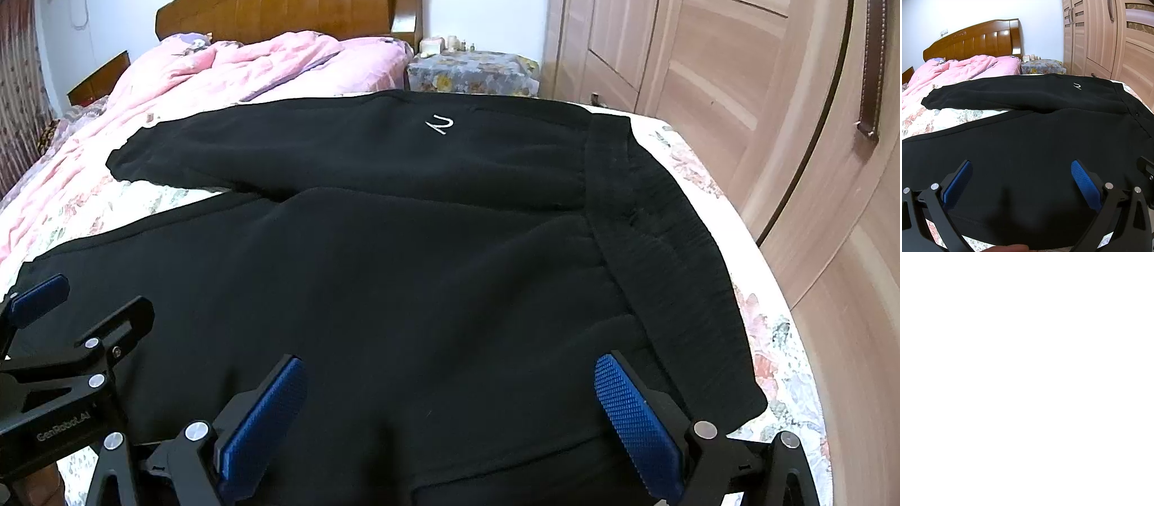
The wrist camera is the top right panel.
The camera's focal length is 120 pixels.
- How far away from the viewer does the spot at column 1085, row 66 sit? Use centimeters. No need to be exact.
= 91
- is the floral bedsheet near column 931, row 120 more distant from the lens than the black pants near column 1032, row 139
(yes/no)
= yes
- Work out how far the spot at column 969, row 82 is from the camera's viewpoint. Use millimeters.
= 444
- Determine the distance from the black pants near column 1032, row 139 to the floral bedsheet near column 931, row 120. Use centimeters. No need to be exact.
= 34
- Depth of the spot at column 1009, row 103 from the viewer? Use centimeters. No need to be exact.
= 29
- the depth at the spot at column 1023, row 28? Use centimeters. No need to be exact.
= 129
